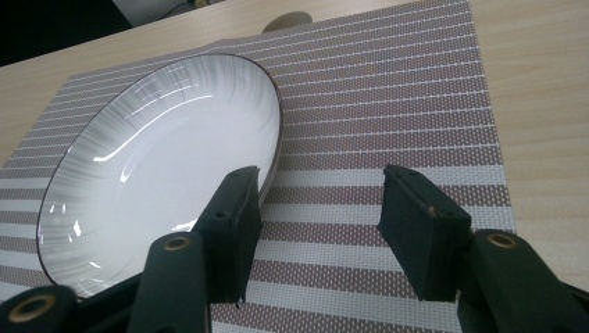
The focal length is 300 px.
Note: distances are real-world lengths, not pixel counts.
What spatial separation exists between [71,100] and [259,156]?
0.289 meters

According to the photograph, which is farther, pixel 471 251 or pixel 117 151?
pixel 117 151

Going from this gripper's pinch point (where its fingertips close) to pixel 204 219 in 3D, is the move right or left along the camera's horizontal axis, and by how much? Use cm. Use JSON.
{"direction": "left", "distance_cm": 3.0}

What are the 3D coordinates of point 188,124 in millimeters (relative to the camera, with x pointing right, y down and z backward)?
(-86, -34, -244)

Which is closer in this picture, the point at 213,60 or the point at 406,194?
the point at 406,194

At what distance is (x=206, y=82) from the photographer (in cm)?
24.6

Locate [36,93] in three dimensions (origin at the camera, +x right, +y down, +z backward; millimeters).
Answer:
(-336, -95, -392)

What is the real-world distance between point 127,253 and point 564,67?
0.940 ft

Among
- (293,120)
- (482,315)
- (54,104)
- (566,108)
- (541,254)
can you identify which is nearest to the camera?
(482,315)

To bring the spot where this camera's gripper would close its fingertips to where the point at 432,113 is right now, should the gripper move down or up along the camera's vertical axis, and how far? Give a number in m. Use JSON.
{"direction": "up", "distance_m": 0.039}

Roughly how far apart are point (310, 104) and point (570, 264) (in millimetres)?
165

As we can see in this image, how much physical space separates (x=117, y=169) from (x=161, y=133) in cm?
4.5

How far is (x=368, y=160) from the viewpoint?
0.181 metres

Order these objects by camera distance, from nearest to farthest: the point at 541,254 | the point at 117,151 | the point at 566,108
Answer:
the point at 541,254 < the point at 566,108 < the point at 117,151

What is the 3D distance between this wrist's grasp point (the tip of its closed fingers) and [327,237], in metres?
0.062

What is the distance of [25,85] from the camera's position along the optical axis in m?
0.417

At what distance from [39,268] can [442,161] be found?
28.8 cm

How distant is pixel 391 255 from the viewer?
0.149 meters

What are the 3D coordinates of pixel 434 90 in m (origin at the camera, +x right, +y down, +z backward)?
(0.089, -0.048, -0.192)

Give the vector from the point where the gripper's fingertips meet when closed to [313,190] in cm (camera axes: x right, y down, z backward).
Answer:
(0.3, 0.8, -7.0)

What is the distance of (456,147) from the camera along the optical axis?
0.549 ft

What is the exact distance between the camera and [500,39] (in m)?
0.195

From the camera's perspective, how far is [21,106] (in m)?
0.386

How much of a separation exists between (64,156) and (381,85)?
0.242 metres

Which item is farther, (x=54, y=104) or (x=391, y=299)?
(x=54, y=104)

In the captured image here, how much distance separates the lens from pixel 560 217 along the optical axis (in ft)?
0.441

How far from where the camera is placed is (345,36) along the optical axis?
9.78 inches
